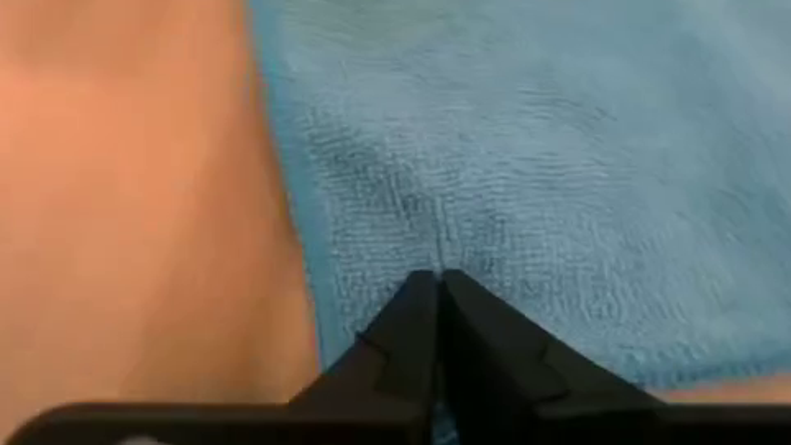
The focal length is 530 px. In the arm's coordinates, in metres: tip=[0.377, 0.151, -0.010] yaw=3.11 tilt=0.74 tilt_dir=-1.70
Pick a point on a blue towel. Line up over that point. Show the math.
Blue towel: at (586, 84)
Spot straight below the gripper: (433, 290)
Gap right in the image ≈ 0.038 m
Gap up in the image ≈ 0.050 m
Image right, in the arm's axes = (cos(yaw), sin(yaw)) = (cos(3.11), sin(3.11)) = (-1.000, 0.032)
Image up, in the arm's axes = (-sin(yaw), cos(yaw)) = (-0.032, -1.000)
Move = gap right × image right + gap up × image up = 0.038 × (-1.000, 0.032) + 0.050 × (-0.032, -1.000) = (-0.040, -0.049) m
Target = tip + move = (0.377, 0.151) + (-0.040, -0.049) = (0.337, 0.102) m
Length of the move = √((-0.040)² + (-0.049)²) = 0.063 m
Lined up before the move (within 0.02 m)? 0.063 ≥ 0.02, so no
